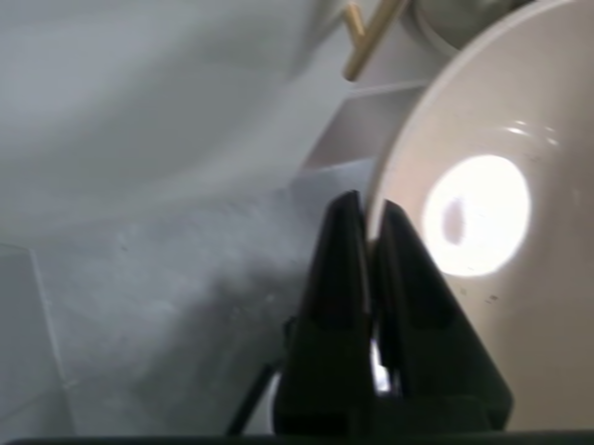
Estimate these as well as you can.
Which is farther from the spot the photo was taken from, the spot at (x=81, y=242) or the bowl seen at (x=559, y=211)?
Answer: the spot at (x=81, y=242)
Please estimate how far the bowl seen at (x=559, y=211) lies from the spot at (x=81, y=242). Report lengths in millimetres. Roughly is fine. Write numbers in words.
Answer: seven hundred nine millimetres
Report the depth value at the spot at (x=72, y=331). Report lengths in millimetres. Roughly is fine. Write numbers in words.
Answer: six hundred eighty-three millimetres
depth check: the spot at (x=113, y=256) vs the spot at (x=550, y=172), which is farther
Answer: the spot at (x=113, y=256)
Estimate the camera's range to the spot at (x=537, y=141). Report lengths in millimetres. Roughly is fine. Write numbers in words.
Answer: one hundred fifty-seven millimetres
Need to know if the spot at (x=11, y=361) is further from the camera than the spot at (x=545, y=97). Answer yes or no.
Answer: yes
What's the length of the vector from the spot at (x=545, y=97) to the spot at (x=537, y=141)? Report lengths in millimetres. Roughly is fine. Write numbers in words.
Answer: nineteen millimetres
